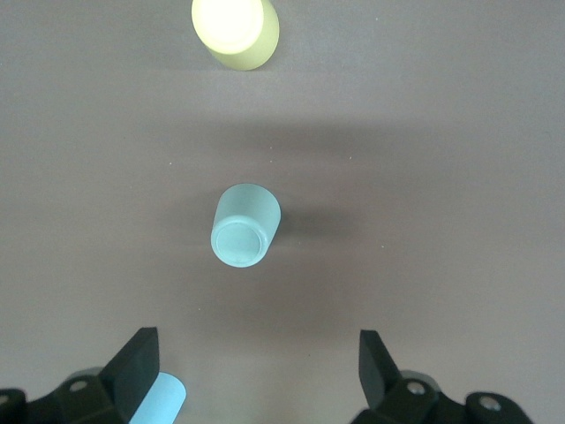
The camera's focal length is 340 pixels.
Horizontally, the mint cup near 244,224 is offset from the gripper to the left.
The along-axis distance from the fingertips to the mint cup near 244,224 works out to 16.6 cm.
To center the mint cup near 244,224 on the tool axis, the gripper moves 2.5 cm left and 3.0 cm up.
